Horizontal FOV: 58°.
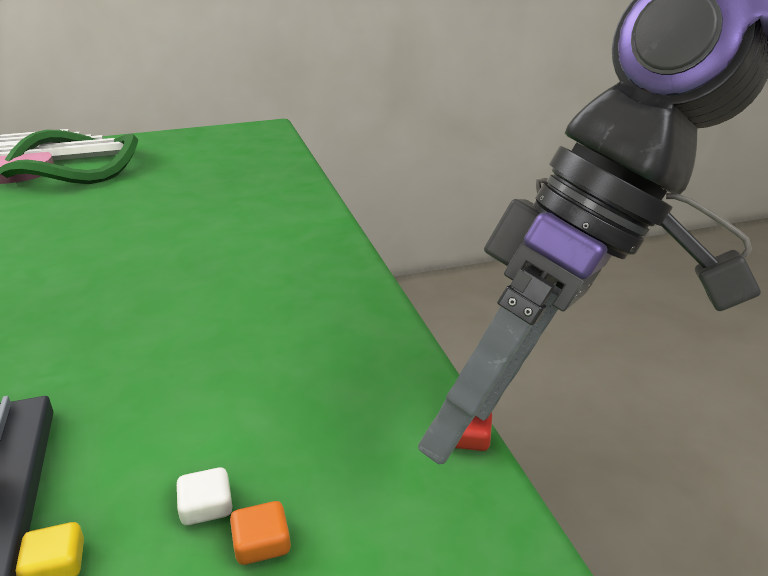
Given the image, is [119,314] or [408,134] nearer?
[119,314]

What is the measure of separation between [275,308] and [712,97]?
0.431m

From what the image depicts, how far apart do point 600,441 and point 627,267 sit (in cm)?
92.0

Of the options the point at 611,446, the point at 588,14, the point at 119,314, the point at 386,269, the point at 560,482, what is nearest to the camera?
the point at 119,314

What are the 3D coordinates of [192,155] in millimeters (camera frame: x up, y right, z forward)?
(208, -301, 1089)

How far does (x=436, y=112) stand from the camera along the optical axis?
6.849 ft

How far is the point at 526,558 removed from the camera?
0.399 m

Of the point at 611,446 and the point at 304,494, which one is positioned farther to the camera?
the point at 611,446

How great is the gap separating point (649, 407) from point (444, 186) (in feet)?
3.044

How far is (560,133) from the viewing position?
7.349ft

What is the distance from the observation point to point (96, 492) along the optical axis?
1.488 feet

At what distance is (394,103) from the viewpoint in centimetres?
203.8

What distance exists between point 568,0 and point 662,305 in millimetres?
952

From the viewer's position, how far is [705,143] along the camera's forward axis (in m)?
2.420

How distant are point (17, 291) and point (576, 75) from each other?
6.156 feet

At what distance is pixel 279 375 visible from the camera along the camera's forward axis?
1.850 feet

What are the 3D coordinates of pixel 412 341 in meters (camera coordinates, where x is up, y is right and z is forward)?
(-0.047, 0.025, 0.604)

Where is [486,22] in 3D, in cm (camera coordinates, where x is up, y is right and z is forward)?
(76.8, 29.7, 200.5)

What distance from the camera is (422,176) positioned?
2.171 m

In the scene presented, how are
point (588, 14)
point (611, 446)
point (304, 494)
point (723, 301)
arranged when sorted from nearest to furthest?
point (723, 301)
point (304, 494)
point (611, 446)
point (588, 14)

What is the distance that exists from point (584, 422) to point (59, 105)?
1.537 metres

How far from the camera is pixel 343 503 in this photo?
1.444 ft
